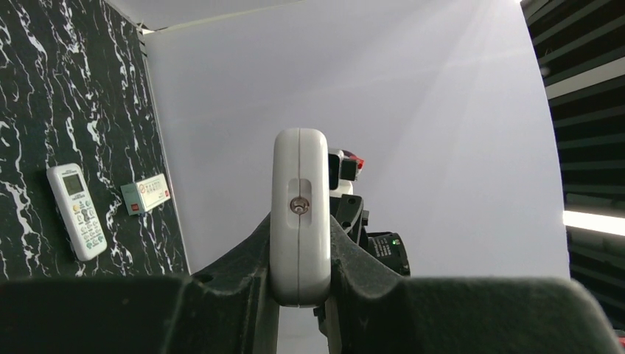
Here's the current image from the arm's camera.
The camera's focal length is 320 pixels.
How far does the spot at (358, 82) lie from the point of view of this shot? Answer: roughly 81.5cm
Which is nearest the camera out of the spot at (48, 163) and the spot at (568, 89)? Answer: the spot at (48, 163)
Estimate how far from the lens the spot at (262, 70) is. Answer: roughly 83.3cm
